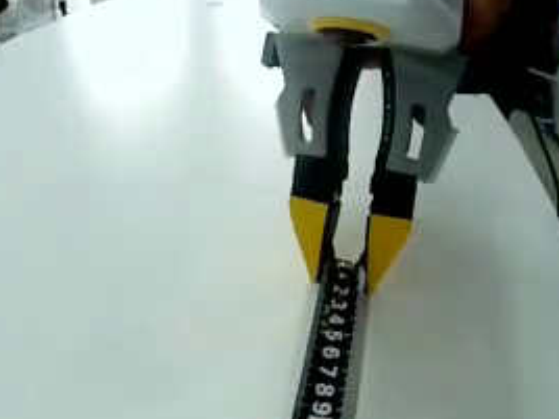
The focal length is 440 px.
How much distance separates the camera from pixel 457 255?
10.64 inches

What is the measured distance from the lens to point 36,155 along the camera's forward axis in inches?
15.14

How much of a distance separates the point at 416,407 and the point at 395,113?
0.14 m

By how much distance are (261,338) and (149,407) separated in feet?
0.21

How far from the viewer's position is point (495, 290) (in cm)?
24.5

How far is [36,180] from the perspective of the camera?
0.34 m

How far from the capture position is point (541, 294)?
0.24 meters

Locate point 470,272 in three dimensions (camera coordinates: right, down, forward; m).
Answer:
(0.119, 0.034, 0.257)

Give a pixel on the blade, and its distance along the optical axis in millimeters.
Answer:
(332,363), 189 millimeters

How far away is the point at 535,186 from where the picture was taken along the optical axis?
36.5cm

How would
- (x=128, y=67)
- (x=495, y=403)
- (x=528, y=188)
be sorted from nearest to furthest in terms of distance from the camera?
(x=495, y=403) → (x=528, y=188) → (x=128, y=67)

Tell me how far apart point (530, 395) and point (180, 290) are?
0.638ft

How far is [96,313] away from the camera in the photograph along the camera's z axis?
0.721ft

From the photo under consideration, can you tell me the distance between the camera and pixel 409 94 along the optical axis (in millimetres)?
200

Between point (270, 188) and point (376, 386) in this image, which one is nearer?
point (376, 386)

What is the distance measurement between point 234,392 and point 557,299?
212 mm

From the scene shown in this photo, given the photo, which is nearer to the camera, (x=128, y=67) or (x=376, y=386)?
(x=376, y=386)

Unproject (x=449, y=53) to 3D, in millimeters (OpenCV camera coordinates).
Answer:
(74, -76, 185)
